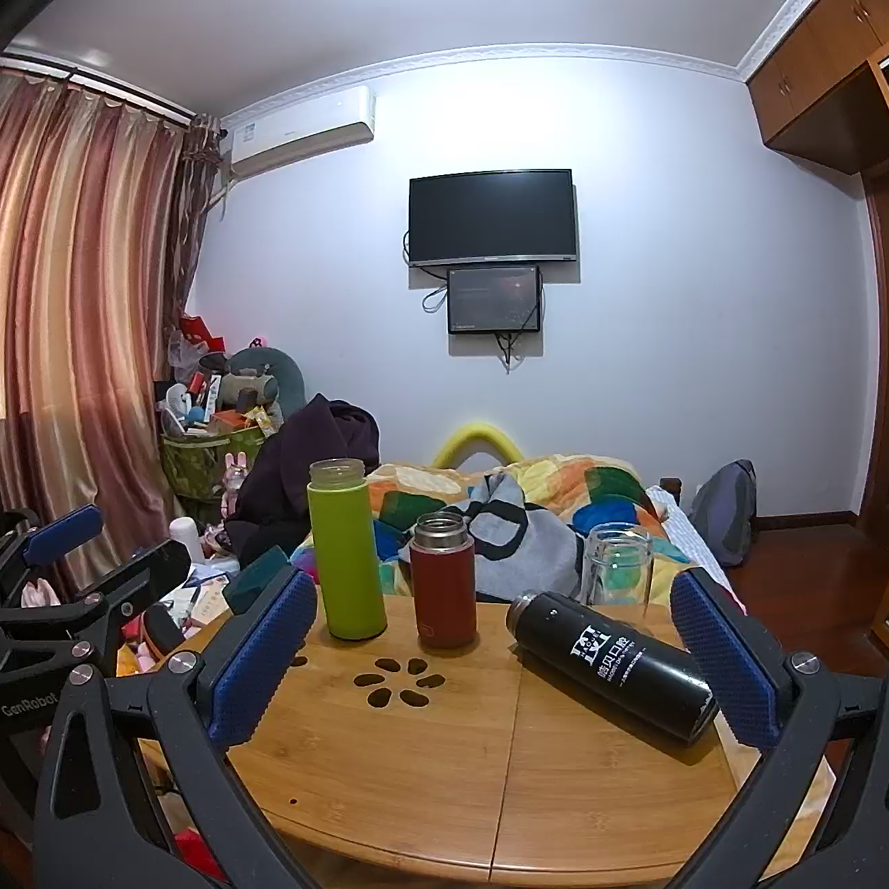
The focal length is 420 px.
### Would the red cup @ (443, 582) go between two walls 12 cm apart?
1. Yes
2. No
1

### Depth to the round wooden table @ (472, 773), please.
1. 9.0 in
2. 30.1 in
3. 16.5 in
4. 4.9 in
1

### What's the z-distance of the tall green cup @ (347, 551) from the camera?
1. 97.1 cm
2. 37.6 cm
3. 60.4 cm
2

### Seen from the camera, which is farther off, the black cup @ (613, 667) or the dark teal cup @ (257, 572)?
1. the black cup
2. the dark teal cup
2

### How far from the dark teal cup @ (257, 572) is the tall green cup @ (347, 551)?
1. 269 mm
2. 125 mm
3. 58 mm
2

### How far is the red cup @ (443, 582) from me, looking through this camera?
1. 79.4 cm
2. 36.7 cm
2

